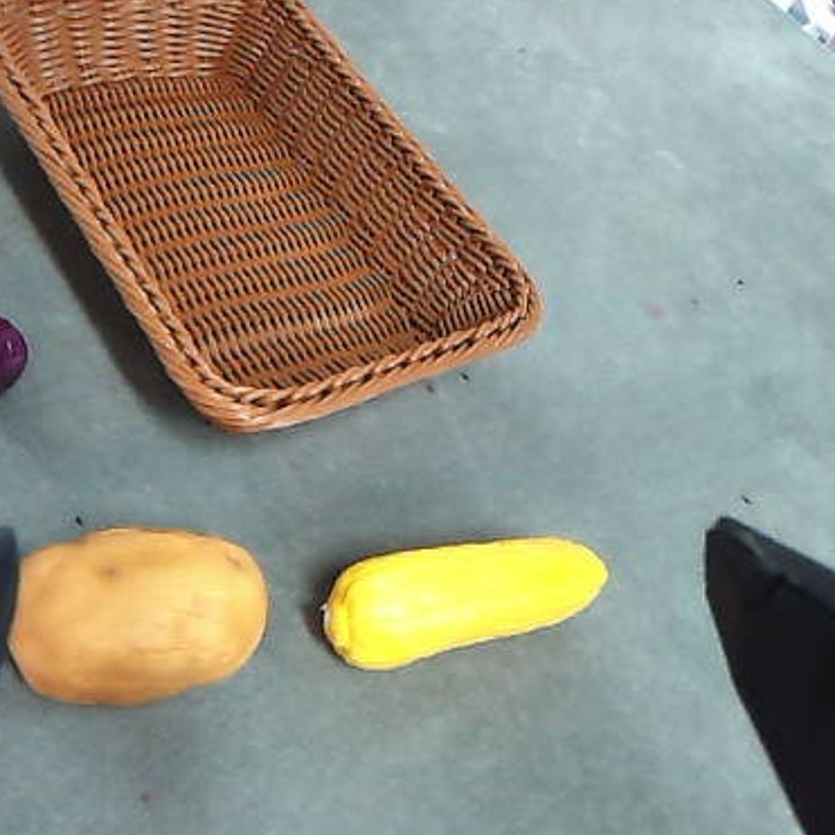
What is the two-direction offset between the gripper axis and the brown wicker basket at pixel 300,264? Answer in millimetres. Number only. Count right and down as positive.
(-35, 77)
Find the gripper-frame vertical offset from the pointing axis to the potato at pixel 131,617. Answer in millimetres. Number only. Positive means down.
131
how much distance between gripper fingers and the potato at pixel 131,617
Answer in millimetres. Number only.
231
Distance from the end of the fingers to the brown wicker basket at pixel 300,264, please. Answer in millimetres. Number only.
424
